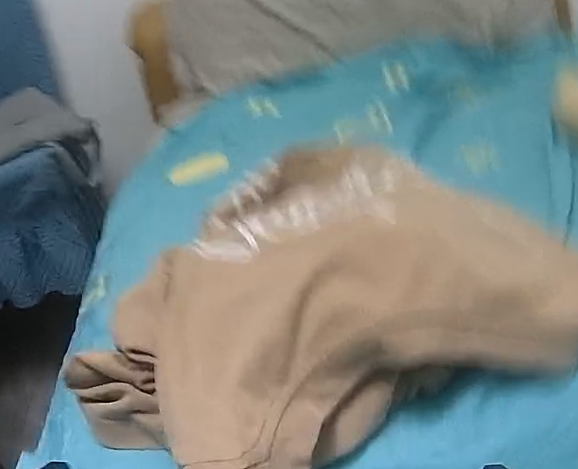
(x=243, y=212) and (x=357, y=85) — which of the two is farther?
(x=357, y=85)

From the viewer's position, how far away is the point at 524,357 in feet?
1.065

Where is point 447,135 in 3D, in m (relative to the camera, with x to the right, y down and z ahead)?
(0.169, -0.108, 0.683)

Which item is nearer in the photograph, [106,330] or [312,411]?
[312,411]

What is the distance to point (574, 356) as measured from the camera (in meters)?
0.322

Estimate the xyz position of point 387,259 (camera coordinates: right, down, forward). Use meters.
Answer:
(0.053, 0.013, 0.348)

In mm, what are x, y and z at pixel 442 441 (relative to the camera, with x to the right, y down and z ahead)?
(78, 102, 311)

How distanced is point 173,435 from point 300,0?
2.933 ft

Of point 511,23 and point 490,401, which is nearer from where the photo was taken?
point 490,401

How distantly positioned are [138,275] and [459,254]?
0.317 meters

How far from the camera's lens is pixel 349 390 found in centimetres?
32.2

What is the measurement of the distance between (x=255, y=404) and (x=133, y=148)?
1147 mm

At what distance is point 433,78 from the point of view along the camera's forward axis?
86.8 centimetres

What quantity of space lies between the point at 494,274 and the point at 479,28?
805 millimetres

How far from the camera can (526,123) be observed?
2.214 feet

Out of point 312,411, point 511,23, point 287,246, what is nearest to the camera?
point 312,411

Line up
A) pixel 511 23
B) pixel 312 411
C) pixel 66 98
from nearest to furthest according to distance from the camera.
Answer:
pixel 312 411
pixel 511 23
pixel 66 98

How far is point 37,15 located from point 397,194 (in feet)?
3.714

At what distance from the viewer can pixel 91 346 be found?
50.6 centimetres

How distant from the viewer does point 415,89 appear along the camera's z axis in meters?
0.838

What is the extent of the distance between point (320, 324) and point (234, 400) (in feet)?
0.190

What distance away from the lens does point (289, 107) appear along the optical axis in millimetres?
885

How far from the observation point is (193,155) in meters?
0.802
